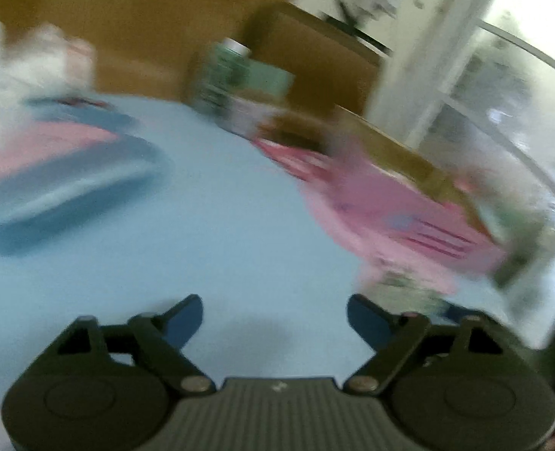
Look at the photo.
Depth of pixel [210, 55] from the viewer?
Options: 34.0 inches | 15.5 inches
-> 15.5 inches
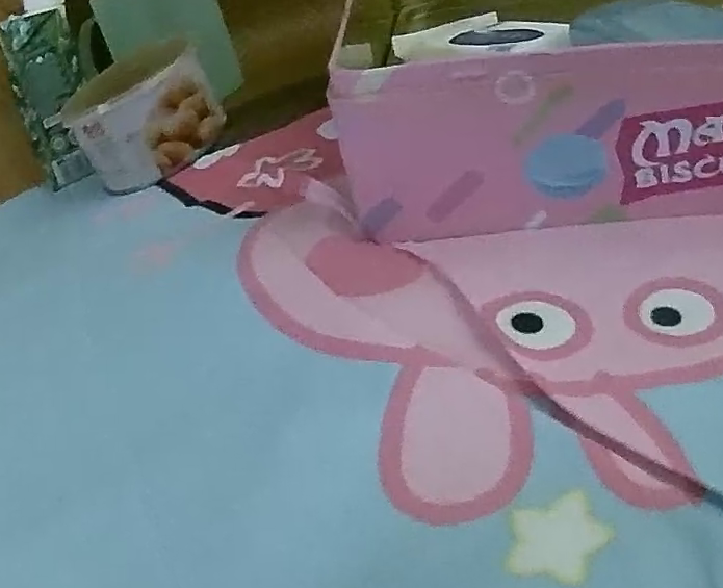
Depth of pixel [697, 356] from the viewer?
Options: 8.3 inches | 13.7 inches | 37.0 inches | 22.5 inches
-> 8.3 inches
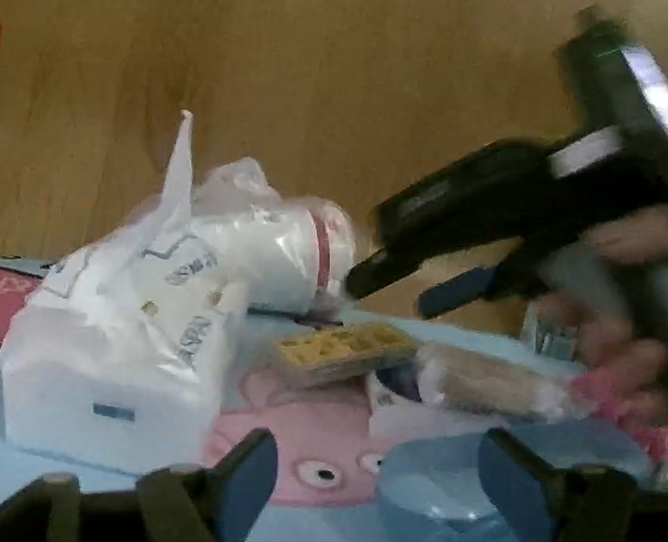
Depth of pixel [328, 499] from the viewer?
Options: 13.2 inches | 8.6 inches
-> 8.6 inches
